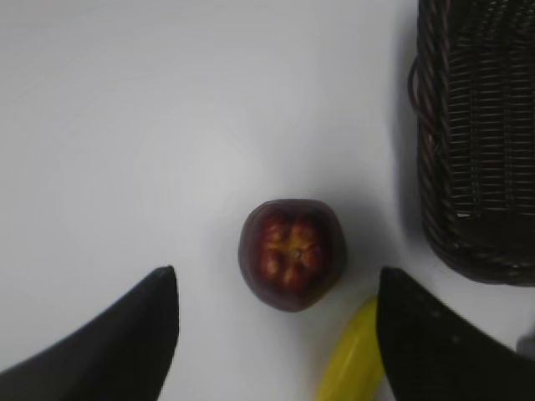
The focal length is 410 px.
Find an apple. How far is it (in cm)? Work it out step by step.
Location: (292, 254)
Opposite edges: (292, 200), (292, 311)
Size in the image = 311 - 200 = 111 px
True size ≈ 6.6 cm
Distance = focal length · true size / size in the image = 410 · 6.6 / 111 = 24.4 cm
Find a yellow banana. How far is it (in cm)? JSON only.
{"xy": [354, 372], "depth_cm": 25.6}
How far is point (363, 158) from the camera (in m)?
0.292
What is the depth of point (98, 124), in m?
0.304
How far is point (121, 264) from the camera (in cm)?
29.9
